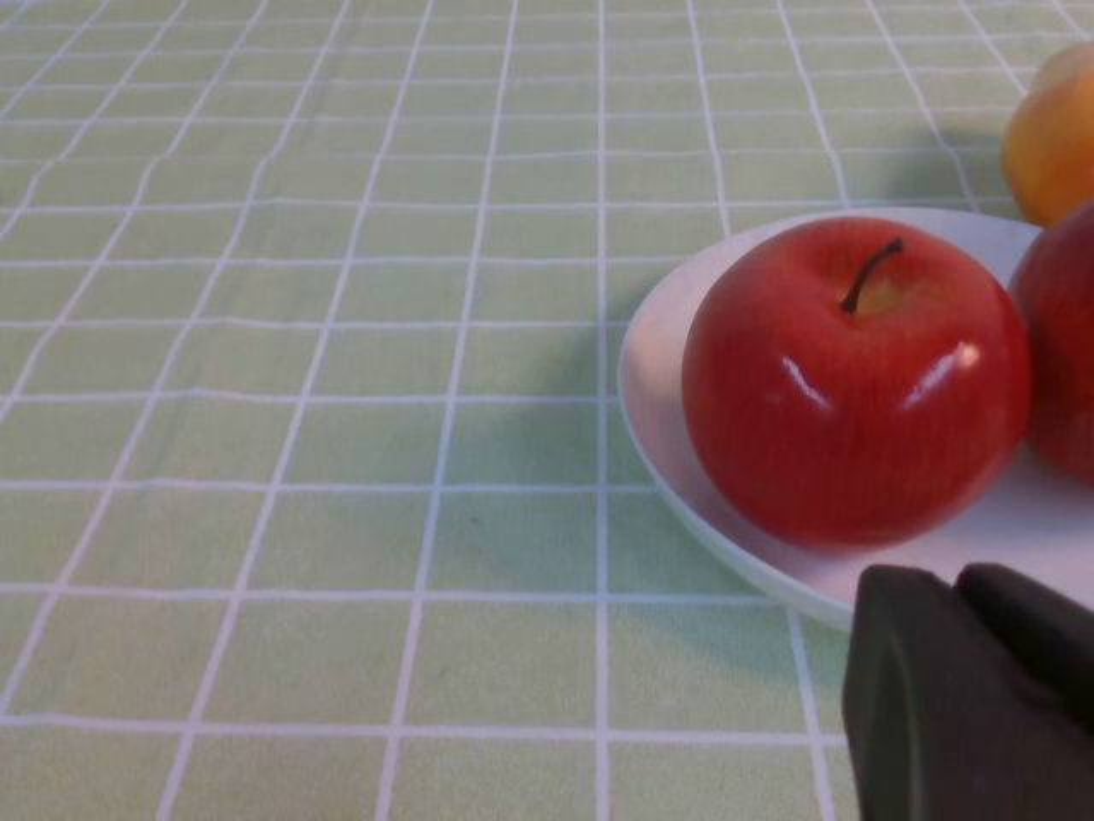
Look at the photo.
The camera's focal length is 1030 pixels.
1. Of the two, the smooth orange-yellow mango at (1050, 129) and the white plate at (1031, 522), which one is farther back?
The smooth orange-yellow mango.
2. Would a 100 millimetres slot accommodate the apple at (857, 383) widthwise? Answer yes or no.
Yes.
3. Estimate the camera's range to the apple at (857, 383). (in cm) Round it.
About 23 centimetres.
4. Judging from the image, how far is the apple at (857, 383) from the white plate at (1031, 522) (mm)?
About 90 millimetres.
